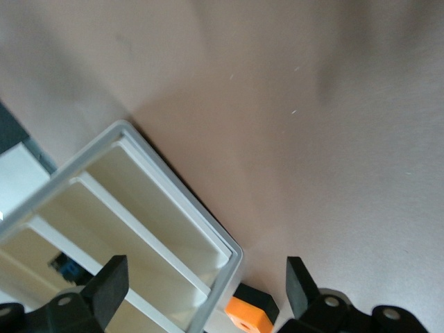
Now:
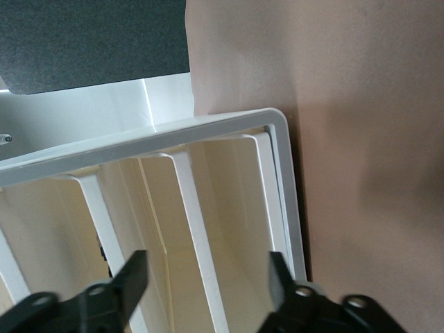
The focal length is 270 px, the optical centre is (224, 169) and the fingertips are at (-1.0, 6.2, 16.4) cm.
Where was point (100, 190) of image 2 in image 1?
[48, 223]
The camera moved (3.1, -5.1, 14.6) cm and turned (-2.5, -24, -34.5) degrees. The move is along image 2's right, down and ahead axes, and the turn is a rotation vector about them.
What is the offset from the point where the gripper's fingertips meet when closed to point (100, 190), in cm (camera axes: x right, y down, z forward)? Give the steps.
Match in image 1: (48, 223)
Lens distortion: small
Without the rotation = (48, 223) rotated by (2.5, 24, 34.5) degrees = (179, 142)
Disparity in x = 179 - 100 = 79 px
Pixels from centre = 179 - 224 = -45 px
Depth = (focal length * move right - pixels from centre * move ahead) / disparity = (270 * 3.1 - (-45) * 14.6) / 79 = (837 - (-657)) / 79 = 1494 / 79 = 18.9 cm
Right of the camera = (x - centre x) * depth / focal length = (100 - 224) * 18.9 / 270 = -8.7 cm
Down from the camera = (y - centre y) * depth / focal length = (190 - 169) * 18.9 / 270 = 1.5 cm
From the fingertips = (right, down, depth) - fingertips = (-8.7, 1.5, 18.9) - (-1.0, 6.2, 16.4) = (-7.7, -4.7, 2.5) cm
Between the fingers? no
